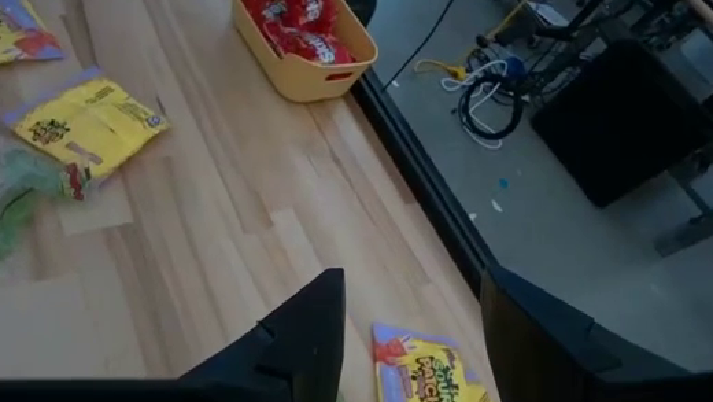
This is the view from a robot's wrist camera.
Q1. What's the distance to the yellow packet located at column 428, row 382 from the camera position?
(A) 15.6 centimeters
(B) 33.0 centimeters
A1. (B) 33.0 centimeters

Q2. How much distance separates the camera from pixel column 369, row 301?
(A) 18.8 centimeters
(B) 35.8 centimeters
(C) 68.3 centimeters
A2. (B) 35.8 centimeters

Q3. Check whether the distance from the camera to pixel column 279, row 84 exceeds 30 centimeters.
(A) Yes
(B) No
A3. (A) Yes

Q4. Report the point-to-point distance between pixel column 369, row 301 and pixel column 498, row 0.
(A) 333.2 centimeters
(B) 161.3 centimeters
A4. (A) 333.2 centimeters

Q5. Which is further off, pixel column 488, row 88 or pixel column 498, row 0?
(A) pixel column 488, row 88
(B) pixel column 498, row 0
A5. (B) pixel column 498, row 0

Q6. in the picture how much farther away pixel column 542, row 7 is than pixel column 451, row 375
(A) 414.1 centimeters
(B) 271.6 centimeters
A6. (B) 271.6 centimeters

Q7. Tell me the distance from the viewpoint to pixel column 50, row 41.
(A) 35.1 centimeters
(B) 22.9 centimeters
A7. (A) 35.1 centimeters

Q8. Give an estimate of the distance between pixel column 542, row 7 and the yellow packet located at column 428, row 382.
(A) 1530.8 centimeters
(B) 333.3 centimeters
(C) 155.5 centimeters
(D) 714.2 centimeters
A8. (B) 333.3 centimeters

